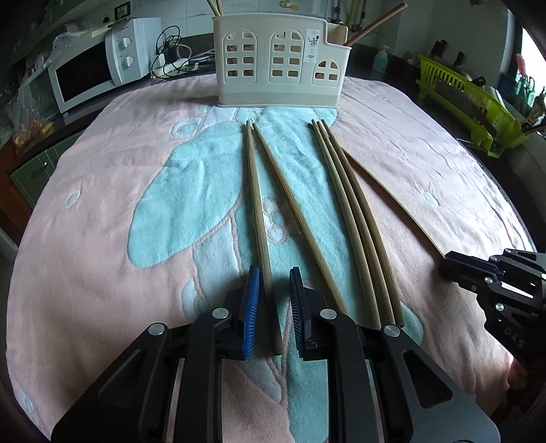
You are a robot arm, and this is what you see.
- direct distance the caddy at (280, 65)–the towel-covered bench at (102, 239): 286 mm
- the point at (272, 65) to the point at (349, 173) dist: 185 mm
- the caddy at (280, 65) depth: 227 mm
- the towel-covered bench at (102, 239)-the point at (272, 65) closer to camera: the towel-covered bench at (102, 239)
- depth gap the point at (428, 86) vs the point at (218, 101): 227 mm
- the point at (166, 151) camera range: 199 mm
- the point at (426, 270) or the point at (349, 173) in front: the point at (426, 270)
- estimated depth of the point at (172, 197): 161 mm
